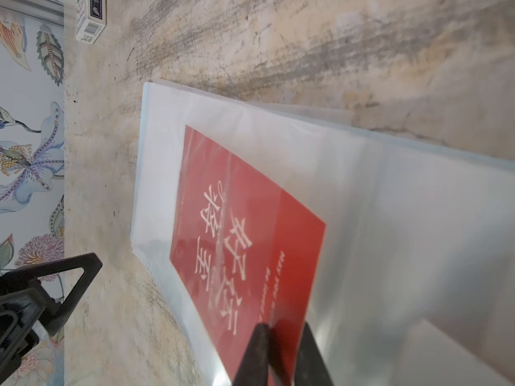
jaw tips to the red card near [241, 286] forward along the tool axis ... 1.1 inches
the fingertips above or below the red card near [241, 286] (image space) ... Below
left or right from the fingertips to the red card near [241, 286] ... Left
